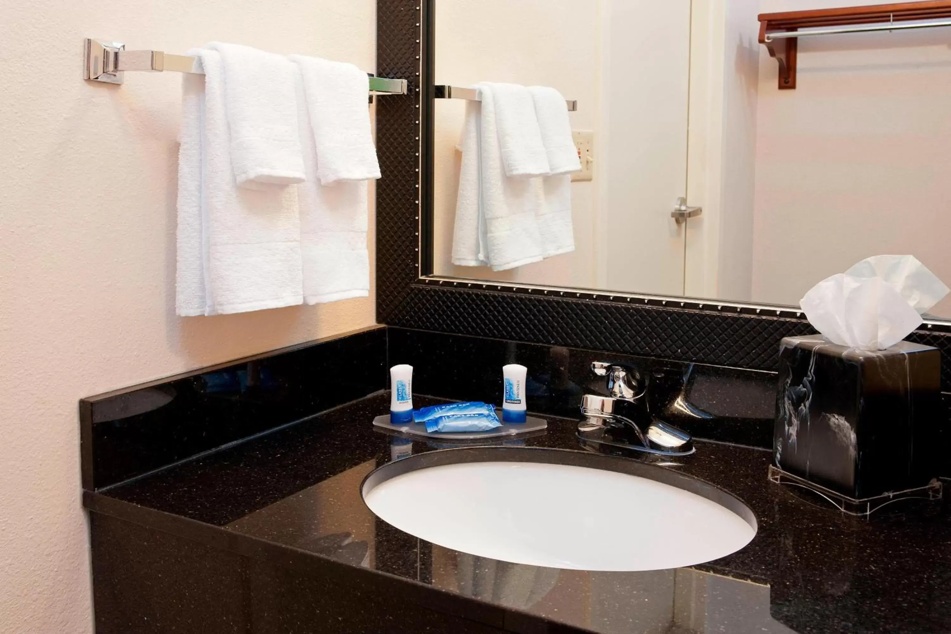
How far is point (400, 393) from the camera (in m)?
1.346
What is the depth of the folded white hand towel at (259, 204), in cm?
109.8
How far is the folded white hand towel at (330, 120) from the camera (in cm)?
121.3
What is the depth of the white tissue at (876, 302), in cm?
102.4
